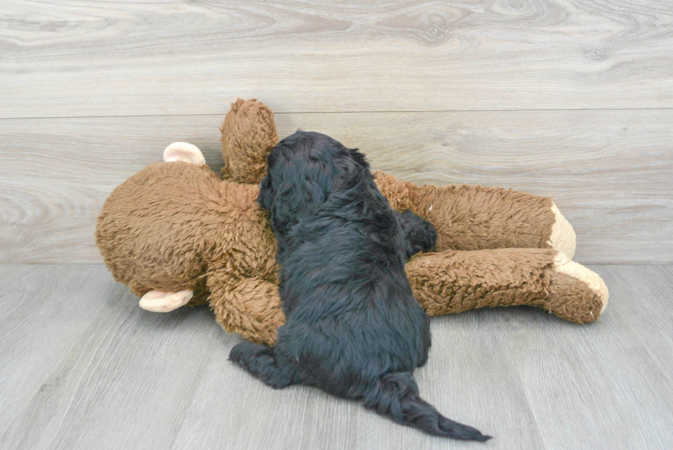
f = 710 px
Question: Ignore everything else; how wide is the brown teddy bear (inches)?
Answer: Approximately 9.2 in.

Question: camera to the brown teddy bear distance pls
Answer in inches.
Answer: Approximately 27.6 in.

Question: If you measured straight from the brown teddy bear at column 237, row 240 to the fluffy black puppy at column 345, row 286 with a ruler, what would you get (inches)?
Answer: Approximately 5.4 in.

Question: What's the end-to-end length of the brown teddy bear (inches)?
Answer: Approximately 20.4 in.

